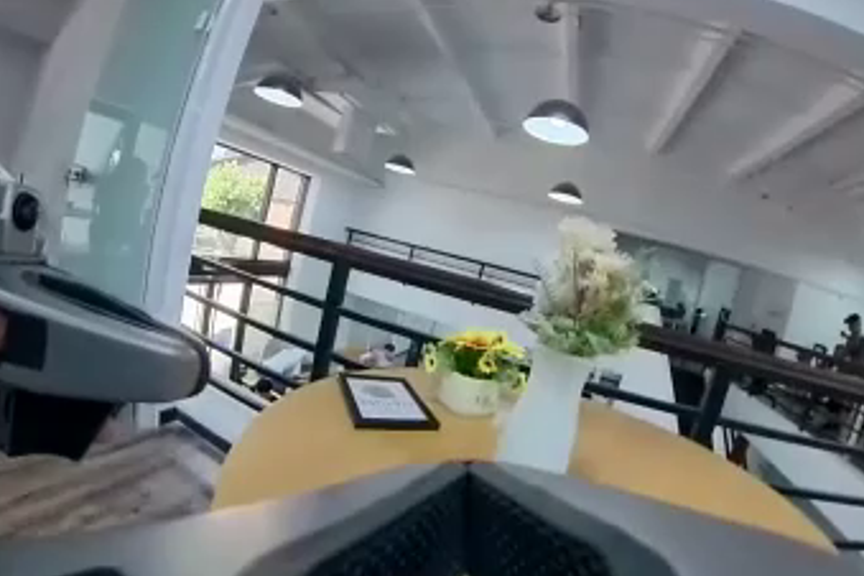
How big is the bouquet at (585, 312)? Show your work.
True span ≈ 11.6 cm
Edges: (570, 352), (614, 241)
Apparent span = √((614 - 570)² + (352 - 241)²) = 119 px
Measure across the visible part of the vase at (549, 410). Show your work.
True span ≈ 6.5 cm
Edges: (518, 402), (577, 417)
Apparent span = √((577 - 518)² + (417 - 402)²) = 61 px
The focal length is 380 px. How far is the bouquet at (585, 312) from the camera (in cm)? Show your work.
Distance = focal length × true span / apparent span = 380 × 11.6 / 119 = 37.0 cm
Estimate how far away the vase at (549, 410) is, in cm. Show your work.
Distance = focal length × true span / apparent span = 380 × 6.5 / 61 = 40.5 cm
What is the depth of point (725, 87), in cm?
333.3
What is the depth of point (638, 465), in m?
0.620
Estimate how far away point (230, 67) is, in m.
1.259
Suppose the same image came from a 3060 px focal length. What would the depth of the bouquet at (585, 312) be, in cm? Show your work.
Distance = focal length × true span / apparent span = 3060 × 11.6 / 119 = 298.3 cm
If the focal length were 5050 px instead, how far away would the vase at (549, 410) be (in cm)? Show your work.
Distance = focal length × true span / apparent span = 5050 × 6.5 / 61 = 538.1 cm
